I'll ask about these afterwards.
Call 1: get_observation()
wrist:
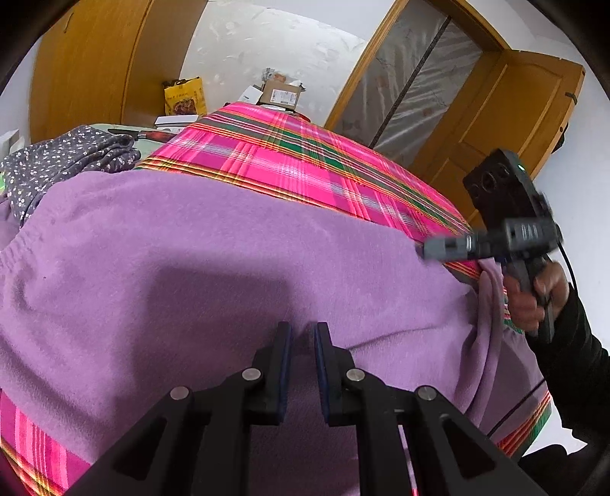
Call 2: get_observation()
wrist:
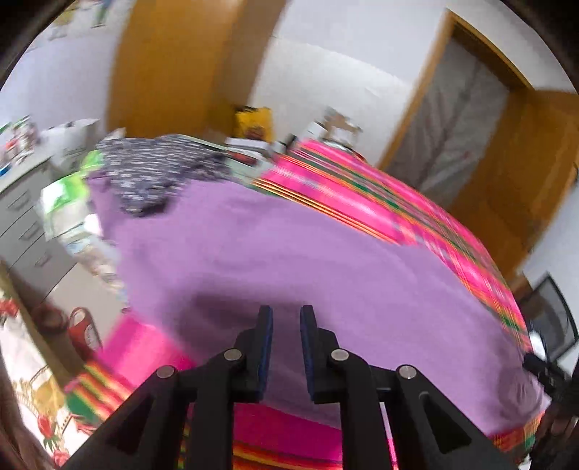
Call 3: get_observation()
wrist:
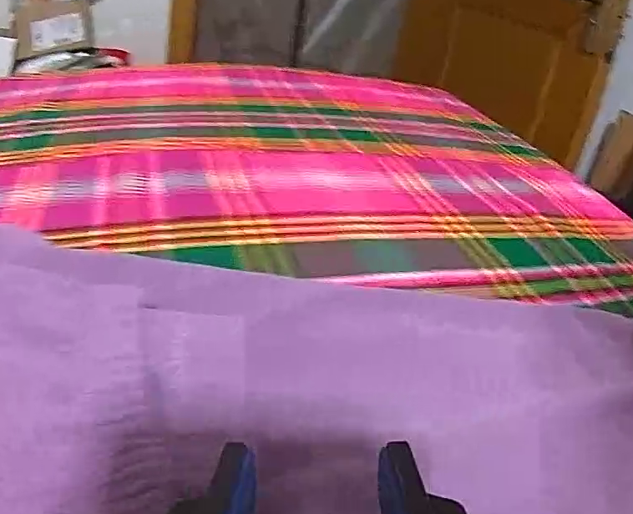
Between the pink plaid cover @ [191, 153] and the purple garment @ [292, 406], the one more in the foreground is the purple garment.
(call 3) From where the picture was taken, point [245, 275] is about 212 millimeters away.
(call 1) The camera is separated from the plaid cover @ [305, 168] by 299 millimeters.
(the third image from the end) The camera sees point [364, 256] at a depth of 169 millimeters.
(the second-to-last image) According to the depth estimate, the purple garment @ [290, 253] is 185 millimeters from the camera.
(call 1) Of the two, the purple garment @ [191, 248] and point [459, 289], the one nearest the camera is the purple garment @ [191, 248].
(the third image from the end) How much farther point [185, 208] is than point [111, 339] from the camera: 51 millimeters.
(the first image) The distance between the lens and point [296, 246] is 154 millimeters.
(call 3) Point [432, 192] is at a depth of 381 millimeters.
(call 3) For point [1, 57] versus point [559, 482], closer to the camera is point [559, 482].
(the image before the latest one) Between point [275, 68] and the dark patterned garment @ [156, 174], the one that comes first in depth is the dark patterned garment @ [156, 174].
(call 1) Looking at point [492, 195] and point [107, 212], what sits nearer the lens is point [107, 212].
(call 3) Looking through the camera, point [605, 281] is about 315 millimeters away.
